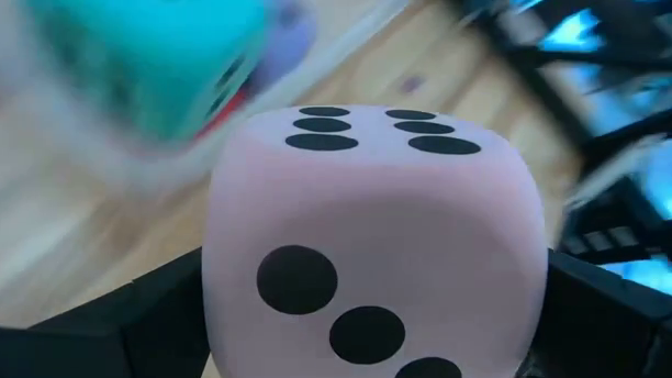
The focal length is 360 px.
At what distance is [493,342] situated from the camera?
0.252 feet

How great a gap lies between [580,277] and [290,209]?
6.4 centimetres

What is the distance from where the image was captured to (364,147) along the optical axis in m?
0.077

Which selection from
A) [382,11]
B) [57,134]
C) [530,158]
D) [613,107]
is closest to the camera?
[57,134]

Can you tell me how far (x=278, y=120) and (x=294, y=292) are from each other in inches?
1.88

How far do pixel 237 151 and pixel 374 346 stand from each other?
5.2 centimetres

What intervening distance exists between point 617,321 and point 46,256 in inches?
11.36

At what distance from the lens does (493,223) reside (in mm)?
70

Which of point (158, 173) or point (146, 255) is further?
point (158, 173)

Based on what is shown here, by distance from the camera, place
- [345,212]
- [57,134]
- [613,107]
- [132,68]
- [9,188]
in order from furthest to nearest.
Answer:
[613,107] → [57,134] → [9,188] → [132,68] → [345,212]

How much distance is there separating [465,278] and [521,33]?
630 mm

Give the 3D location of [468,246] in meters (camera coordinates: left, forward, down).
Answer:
(-0.026, 0.070, 0.011)

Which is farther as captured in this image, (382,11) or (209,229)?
(382,11)

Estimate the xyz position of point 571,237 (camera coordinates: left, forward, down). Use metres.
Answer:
(-0.469, 0.701, 0.097)

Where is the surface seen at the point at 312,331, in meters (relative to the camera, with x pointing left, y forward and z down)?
(0.005, 0.073, 0.029)

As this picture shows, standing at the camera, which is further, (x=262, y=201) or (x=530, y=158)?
(x=530, y=158)

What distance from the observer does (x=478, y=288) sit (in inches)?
2.86

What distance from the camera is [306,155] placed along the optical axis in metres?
0.072

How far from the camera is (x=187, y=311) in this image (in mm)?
78

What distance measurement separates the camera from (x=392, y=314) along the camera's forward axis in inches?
2.84

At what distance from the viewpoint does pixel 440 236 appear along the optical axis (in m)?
0.069

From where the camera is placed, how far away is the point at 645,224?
0.610 meters

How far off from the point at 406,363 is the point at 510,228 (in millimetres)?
36
